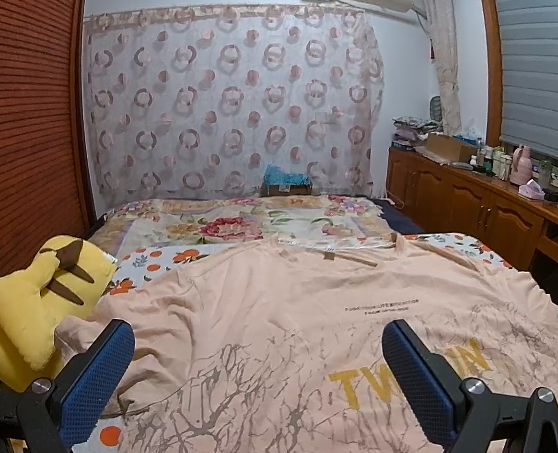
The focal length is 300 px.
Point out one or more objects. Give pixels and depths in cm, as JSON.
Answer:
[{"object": "yellow plush", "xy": [39, 303], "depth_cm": 38.0}]

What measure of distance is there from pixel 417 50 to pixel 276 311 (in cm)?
254.4

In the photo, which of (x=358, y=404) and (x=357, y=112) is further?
(x=357, y=112)

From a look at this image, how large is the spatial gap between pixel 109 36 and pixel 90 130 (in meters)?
0.750

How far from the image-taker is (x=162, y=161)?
202.3cm

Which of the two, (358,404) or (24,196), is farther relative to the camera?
(24,196)

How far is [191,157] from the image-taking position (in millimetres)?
2049

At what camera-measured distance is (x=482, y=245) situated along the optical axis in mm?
509

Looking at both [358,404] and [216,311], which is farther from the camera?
[216,311]

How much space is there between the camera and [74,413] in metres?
0.053

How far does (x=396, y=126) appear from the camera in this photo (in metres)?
2.111

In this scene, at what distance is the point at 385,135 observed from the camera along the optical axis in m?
2.200

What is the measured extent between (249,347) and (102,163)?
7.230ft

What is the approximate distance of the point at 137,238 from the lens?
3.417 ft

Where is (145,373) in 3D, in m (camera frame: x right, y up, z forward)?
(-0.116, -0.129, 0.218)

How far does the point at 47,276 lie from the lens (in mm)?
428

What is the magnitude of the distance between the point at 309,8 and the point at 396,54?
0.772 metres

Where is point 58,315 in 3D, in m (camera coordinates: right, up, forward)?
(-0.408, -0.163, 0.420)
